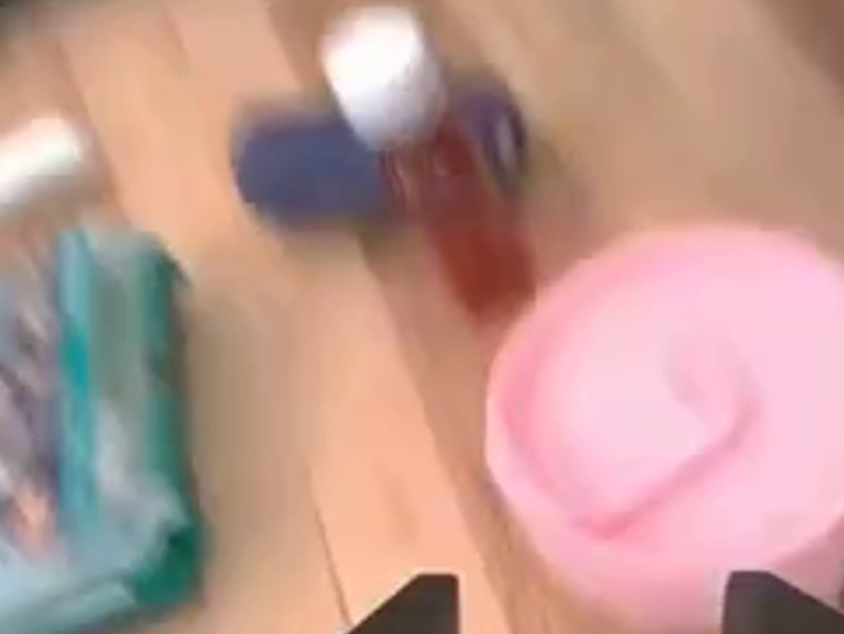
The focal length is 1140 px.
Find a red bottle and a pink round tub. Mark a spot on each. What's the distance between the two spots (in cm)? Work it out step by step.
Red bottle: at (383, 68), depth ≈ 30.9 cm
Pink round tub: at (695, 383), depth ≈ 24.7 cm
Difference across the image ≈ 11.4 cm
Depth difference = 30.9 - 24.7 = 6.2 cm
Total distance = sqrt(difference across the image^2 + depth difference^2) = sqrt(11.4^2 + 6.2^2) = 13.0 cm
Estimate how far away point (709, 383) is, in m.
0.246
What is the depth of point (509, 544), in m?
0.341
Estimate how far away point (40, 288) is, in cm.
39.6
